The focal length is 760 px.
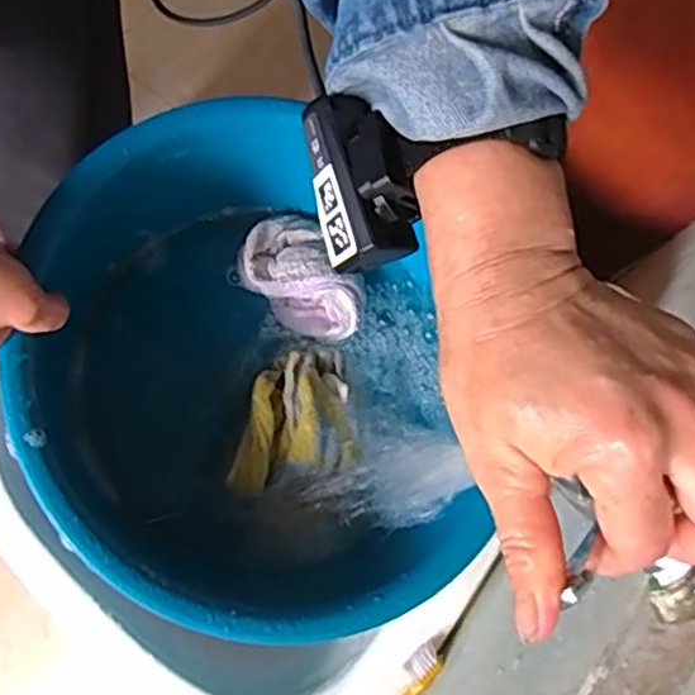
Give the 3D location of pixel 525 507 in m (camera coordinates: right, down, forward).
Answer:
(0.056, 0.049, 0.256)

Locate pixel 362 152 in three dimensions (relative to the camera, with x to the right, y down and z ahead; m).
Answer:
(0.005, -0.077, 0.290)

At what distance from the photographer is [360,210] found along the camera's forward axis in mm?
295

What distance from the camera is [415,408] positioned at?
1.929 feet

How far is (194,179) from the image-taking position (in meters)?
0.56

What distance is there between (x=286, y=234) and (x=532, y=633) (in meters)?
0.40

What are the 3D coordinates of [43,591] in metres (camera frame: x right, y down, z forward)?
(-0.411, 0.320, 1.035)

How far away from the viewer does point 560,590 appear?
24.8cm

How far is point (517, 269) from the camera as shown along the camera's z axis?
26.4cm

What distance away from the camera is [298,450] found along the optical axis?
0.55m

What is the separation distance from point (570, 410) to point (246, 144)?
0.38m

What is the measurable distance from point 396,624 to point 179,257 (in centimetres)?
30.9

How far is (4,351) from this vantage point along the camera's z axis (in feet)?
1.39

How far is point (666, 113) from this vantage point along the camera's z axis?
24.24 inches

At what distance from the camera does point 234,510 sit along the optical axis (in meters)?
0.55
